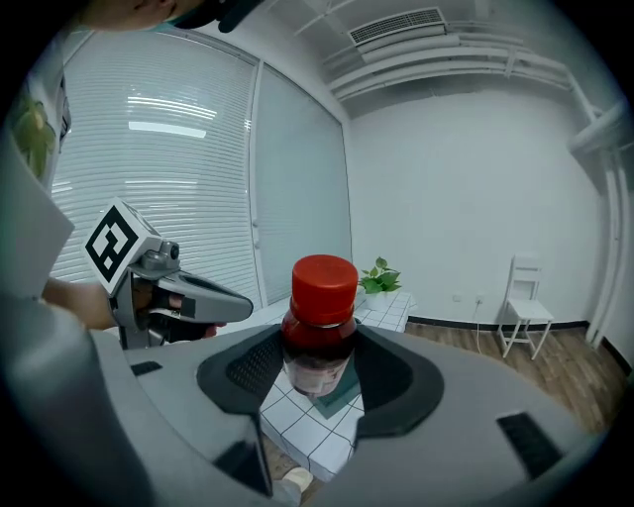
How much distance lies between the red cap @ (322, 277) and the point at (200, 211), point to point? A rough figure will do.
About 68 centimeters
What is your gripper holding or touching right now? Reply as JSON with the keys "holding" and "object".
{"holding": true, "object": "bottle with a red cap"}
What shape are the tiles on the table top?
Square or rectangular
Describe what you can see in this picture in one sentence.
A gripper holds a red-capped bottle near a white tiled table in a white-walled room, with a second gripper bearing a black-and-white marker on the left, window blinds, a green plant and a white chair against the far wall.
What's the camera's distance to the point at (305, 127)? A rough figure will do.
About 99 centimeters
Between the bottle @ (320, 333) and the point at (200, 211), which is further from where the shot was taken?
The point at (200, 211)
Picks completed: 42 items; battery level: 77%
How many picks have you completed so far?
42 items
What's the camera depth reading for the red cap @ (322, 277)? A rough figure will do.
About 7 centimeters
